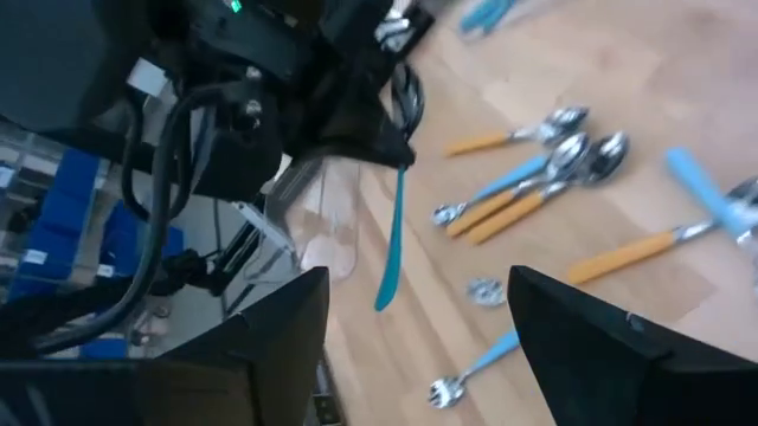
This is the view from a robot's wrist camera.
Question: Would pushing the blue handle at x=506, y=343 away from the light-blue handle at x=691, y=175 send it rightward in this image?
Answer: no

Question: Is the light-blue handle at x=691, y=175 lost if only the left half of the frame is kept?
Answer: yes

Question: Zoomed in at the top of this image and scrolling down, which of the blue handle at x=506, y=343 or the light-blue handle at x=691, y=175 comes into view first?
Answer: the light-blue handle

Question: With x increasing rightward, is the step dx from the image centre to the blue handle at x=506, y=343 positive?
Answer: yes

